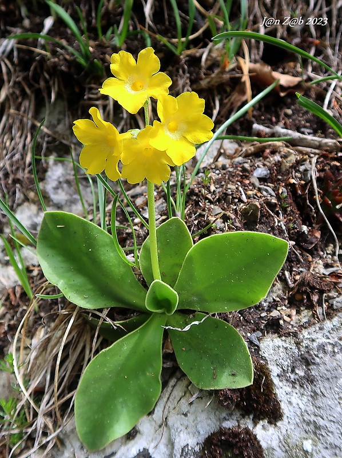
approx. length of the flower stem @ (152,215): 7.5 centimeters
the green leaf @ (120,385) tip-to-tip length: 6.4 centimeters
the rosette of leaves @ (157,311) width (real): 11.2 centimeters
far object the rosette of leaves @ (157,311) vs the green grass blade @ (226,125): the green grass blade
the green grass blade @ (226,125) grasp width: 0.3 centimeters
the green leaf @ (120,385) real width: 3.2 centimeters
